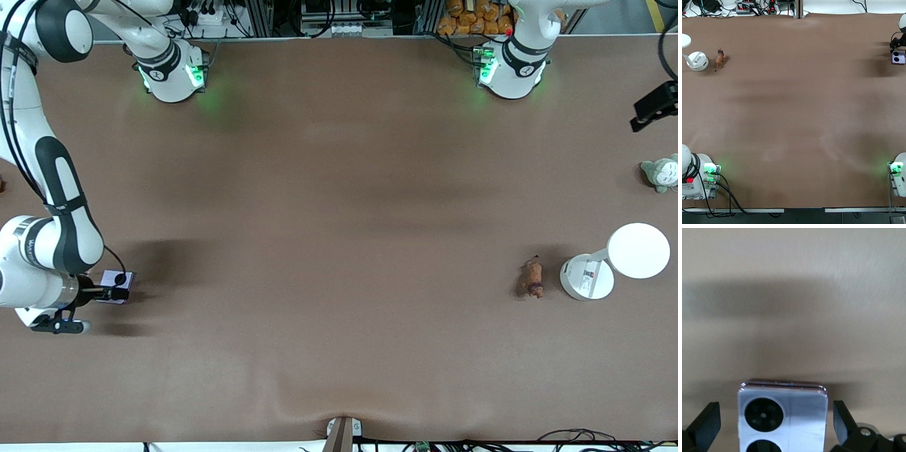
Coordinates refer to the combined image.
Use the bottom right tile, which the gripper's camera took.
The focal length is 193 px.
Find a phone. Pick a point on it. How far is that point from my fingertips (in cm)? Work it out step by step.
Where the fingertips would meet: pixel (776, 404), depth ≈ 16.4 cm
Phone: pixel (781, 414), depth ≈ 15.2 cm
Forward = object depth − fingertip depth = 15.2 − 16.4 = -1.2 cm
Right of the fingertips ≈ 0.4 cm
Down from the fingertips ≈ 0.3 cm
Total distance = √(forward² + right² + down²) = √((-1.2)² + 0.4² + 0.3²) = 1.3 cm
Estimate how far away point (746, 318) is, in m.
0.151
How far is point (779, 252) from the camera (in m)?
0.138
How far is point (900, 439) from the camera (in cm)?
9.6
